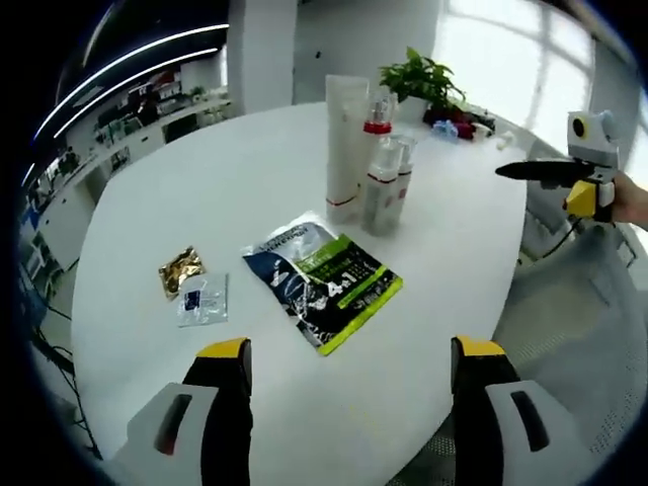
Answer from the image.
Question: So how far away from us is the potted plant at pixel 420,76 in this picture in millimeters? Just the number.
Answer: 687

Question: Tell me which of the white round table at pixel 203,192 and the gold sachet at pixel 181,271 sits nearer to the lens.
Answer: gold sachet

Question: I'd like the distance from the camera to the red cap at pixel 377,127. Use millimeters. Just the number.
Answer: 225

Question: How far off is the gold sachet at pixel 181,271 from the white round table at pixel 203,192 in millimeters? Just the number.
Answer: 191

Question: What's the distance to the green-and-black sachet at pixel 322,281 from the camera position in millimeters? Just the number.
Answer: 220

